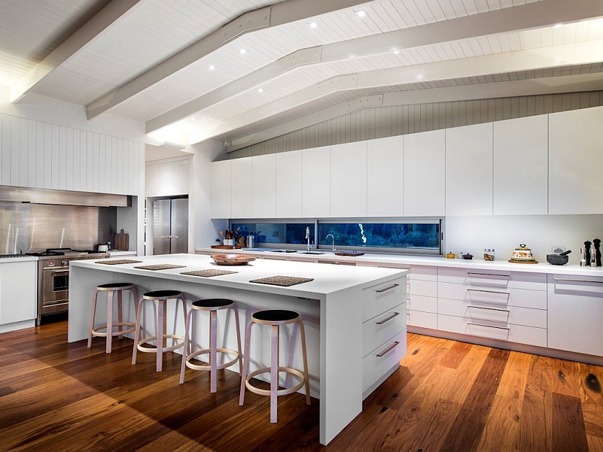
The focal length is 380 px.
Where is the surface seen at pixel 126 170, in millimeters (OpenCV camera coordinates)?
(-2532, -806, 5485)

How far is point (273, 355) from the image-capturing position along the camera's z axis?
2.31 m

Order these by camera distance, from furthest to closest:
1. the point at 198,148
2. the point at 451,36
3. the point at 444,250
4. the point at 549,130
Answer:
the point at 198,148 → the point at 444,250 → the point at 549,130 → the point at 451,36

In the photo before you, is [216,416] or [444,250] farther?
[444,250]

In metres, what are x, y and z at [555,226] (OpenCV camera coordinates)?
(2.68, 0.01, 3.94)

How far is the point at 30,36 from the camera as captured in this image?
11.0ft

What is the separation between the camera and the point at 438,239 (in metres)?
4.72

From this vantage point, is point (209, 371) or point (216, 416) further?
point (209, 371)

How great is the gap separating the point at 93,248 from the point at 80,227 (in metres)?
0.37

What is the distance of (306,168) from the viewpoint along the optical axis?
5542 millimetres

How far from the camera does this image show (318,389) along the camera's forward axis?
8.52 feet

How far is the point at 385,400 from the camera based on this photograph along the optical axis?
259 cm

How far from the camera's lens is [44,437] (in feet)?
7.02

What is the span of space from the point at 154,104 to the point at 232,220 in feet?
8.56

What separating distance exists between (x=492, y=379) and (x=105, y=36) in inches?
169

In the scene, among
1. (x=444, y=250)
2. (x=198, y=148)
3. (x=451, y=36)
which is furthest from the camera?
(x=198, y=148)

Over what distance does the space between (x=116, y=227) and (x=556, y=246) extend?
19.5ft

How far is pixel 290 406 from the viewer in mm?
2513

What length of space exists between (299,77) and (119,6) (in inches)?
83.1

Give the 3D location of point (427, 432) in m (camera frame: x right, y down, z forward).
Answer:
(0.74, 1.21, 2.19)

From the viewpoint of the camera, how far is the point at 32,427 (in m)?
2.25

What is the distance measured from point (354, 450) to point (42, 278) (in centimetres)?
431
